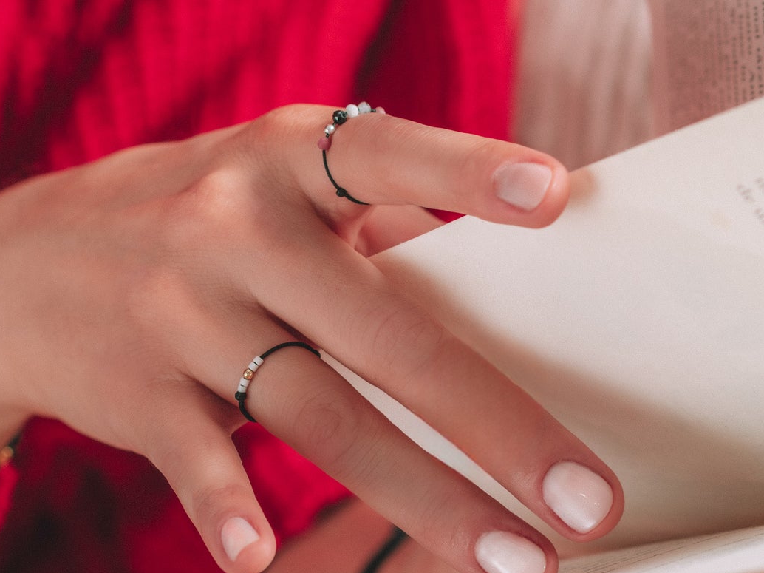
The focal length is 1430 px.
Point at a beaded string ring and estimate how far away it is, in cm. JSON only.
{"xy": [332, 132], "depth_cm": 29.2}
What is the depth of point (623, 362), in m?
0.28
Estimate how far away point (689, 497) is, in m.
0.31
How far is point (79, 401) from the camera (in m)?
0.33
